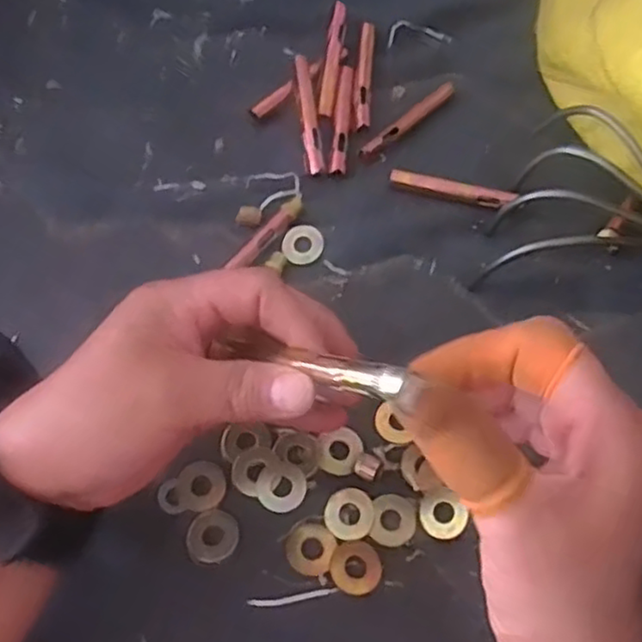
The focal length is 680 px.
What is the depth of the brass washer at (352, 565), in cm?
31.9
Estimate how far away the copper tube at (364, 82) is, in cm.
45.8
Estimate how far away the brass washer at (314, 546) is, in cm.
32.3
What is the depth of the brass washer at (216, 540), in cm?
32.5
